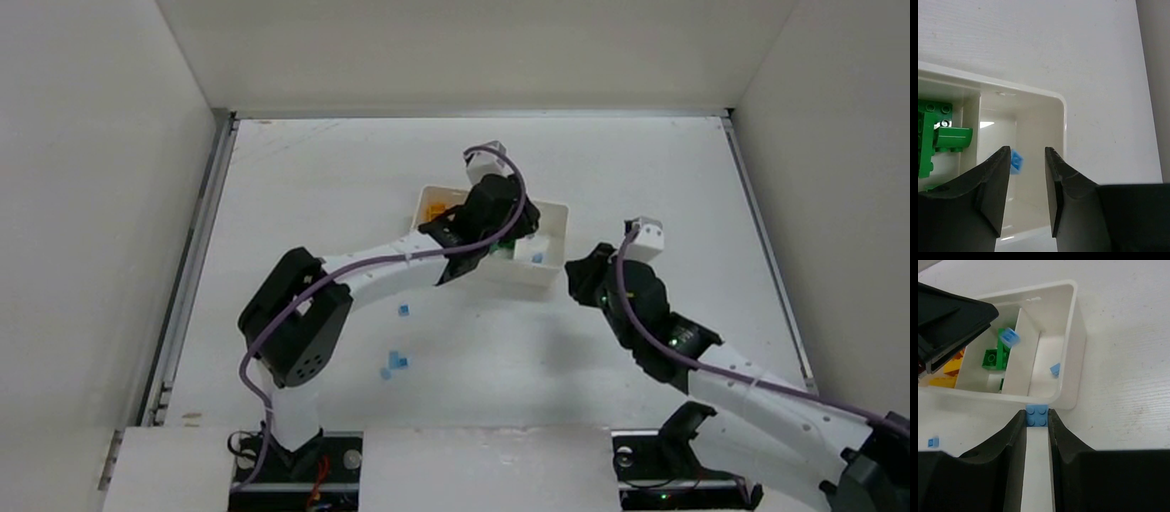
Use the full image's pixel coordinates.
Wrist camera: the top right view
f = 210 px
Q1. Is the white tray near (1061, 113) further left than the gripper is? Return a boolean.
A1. false

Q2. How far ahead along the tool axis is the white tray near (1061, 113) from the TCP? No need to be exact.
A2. 8 cm more.

